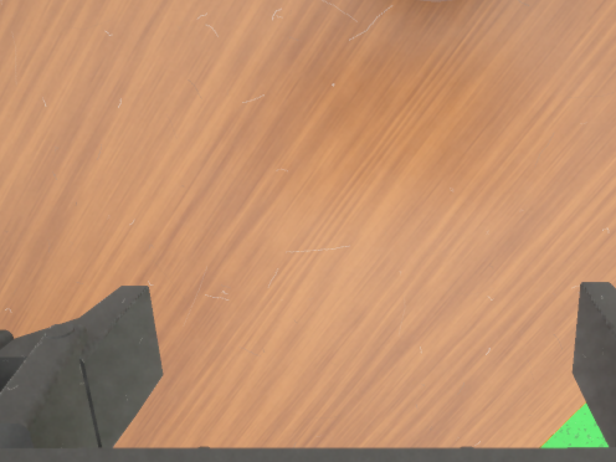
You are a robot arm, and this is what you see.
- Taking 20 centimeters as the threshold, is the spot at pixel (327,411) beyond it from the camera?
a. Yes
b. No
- a
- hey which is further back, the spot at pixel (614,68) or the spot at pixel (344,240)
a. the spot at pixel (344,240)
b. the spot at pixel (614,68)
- a
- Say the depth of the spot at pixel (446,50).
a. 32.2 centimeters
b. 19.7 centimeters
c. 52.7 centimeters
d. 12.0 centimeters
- b
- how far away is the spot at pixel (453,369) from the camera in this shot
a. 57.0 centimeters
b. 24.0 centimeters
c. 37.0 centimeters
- b
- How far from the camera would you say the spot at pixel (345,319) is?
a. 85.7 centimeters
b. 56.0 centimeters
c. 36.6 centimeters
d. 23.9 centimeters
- d
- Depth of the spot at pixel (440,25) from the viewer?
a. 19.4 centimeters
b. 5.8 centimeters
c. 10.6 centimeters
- a
